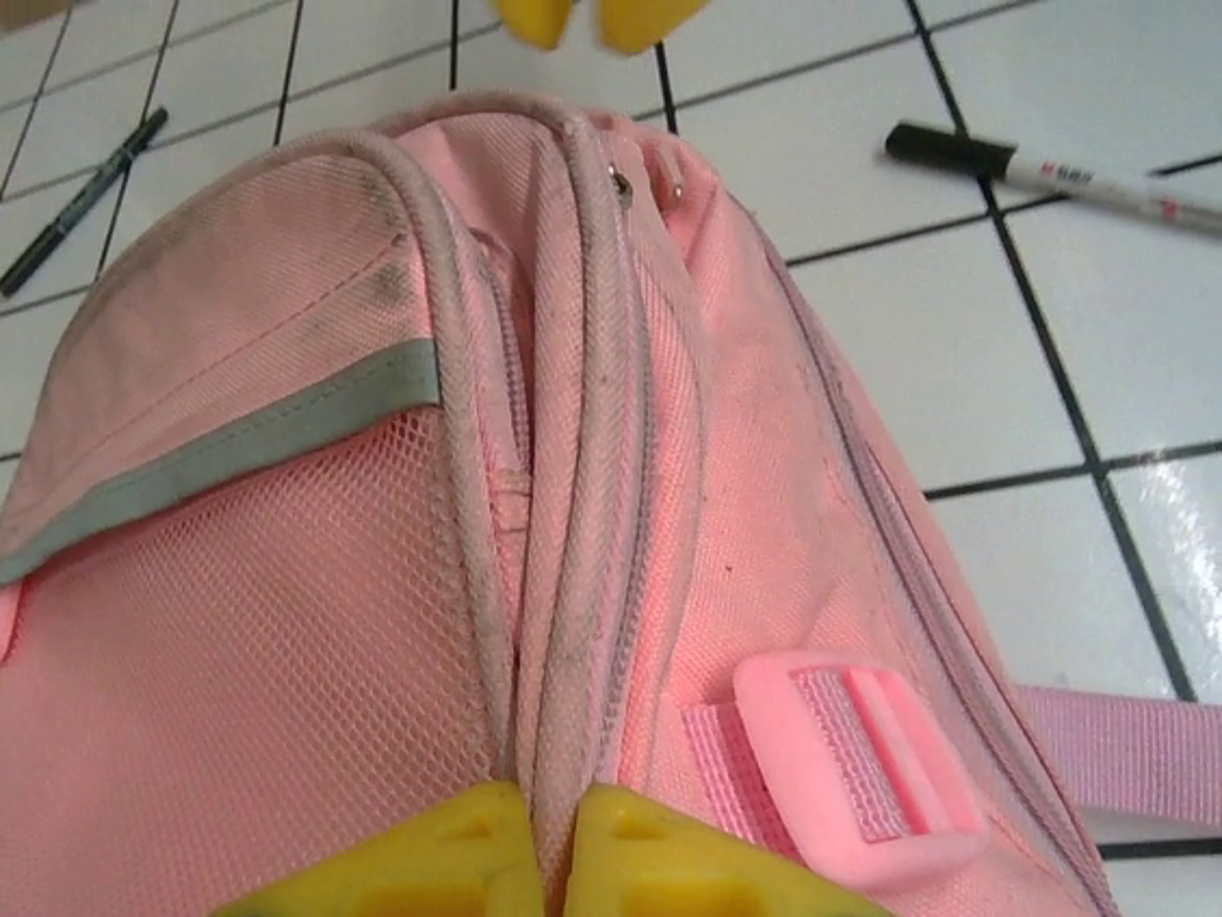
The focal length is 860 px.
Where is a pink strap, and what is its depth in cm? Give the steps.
Location: (1142, 757)
Opposite edges: (1114, 810), (1127, 698)
Apparent span = √((1127 - 1114)² + (810 - 698)²) = 113 px
Real span ≈ 2.6 cm
Depth = focal length · real span / apparent span = 860 · 2.6 / 113 = 19.8 cm
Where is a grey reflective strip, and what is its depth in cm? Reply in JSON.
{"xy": [395, 380], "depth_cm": 12.2}
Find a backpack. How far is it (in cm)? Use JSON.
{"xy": [453, 465], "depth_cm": 11.2}
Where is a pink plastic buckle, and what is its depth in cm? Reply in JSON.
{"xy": [872, 792], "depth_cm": 11.2}
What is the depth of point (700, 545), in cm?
12.5
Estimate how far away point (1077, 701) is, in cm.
20.8
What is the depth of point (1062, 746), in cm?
20.3
